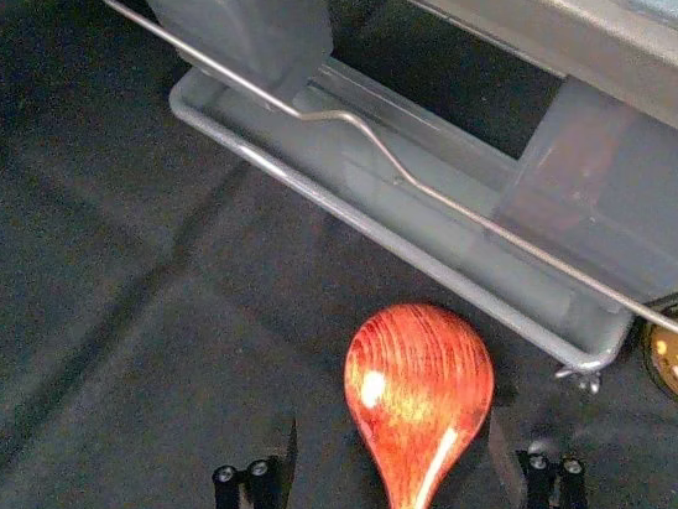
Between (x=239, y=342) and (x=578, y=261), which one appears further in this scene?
(x=239, y=342)

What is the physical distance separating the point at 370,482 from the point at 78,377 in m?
0.146

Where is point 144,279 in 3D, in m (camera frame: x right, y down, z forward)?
(-0.096, 0.012, 0.245)

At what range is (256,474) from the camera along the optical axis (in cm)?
13.6

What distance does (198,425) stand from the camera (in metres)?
0.228

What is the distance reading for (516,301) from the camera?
0.219 m

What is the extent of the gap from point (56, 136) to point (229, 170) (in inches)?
3.91

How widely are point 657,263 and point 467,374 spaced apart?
3.45 inches

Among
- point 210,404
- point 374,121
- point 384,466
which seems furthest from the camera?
point 374,121

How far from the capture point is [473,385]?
0.195 meters

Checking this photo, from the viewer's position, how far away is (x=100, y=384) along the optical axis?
9.29 inches

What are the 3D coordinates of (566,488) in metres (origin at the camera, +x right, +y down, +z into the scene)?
(0.061, 0.063, 0.128)

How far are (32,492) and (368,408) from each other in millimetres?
160

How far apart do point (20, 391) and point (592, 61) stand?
27.0 cm

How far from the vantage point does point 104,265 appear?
0.814 ft

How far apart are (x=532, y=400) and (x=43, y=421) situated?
22.7 centimetres

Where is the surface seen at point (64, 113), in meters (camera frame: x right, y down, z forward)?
(-0.149, -0.077, 0.269)

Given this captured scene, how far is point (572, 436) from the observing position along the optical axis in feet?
0.699

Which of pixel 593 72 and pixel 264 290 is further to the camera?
pixel 264 290

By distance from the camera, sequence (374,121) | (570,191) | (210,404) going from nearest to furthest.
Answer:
(570,191) → (210,404) → (374,121)

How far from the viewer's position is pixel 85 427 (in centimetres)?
23.2

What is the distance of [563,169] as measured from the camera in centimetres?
12.3

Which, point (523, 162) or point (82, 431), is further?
point (82, 431)
